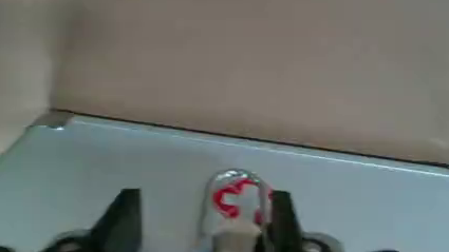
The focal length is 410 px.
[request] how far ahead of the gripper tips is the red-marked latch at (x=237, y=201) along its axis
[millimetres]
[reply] 16
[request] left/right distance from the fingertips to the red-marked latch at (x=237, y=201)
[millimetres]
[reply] right 12
